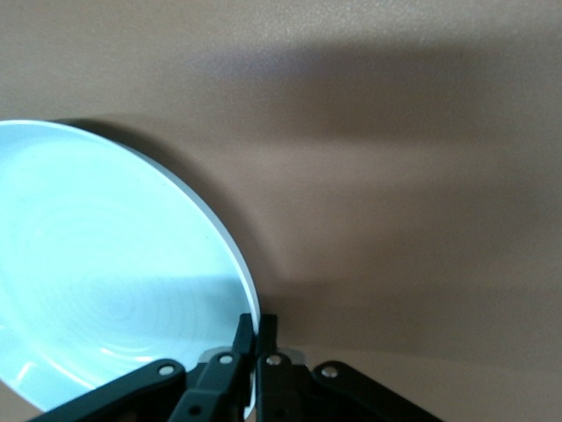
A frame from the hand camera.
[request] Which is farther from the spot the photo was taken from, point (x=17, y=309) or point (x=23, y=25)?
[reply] Point (x=17, y=309) is the farther one.
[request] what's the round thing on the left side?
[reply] a white plate or shallow bowl
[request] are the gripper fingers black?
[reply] Yes, the gripper fingers are black.
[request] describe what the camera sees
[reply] A black two-finger gripper is at the rim of a round, shallow white dish on a plain brownish-beige surface with soft shadows.
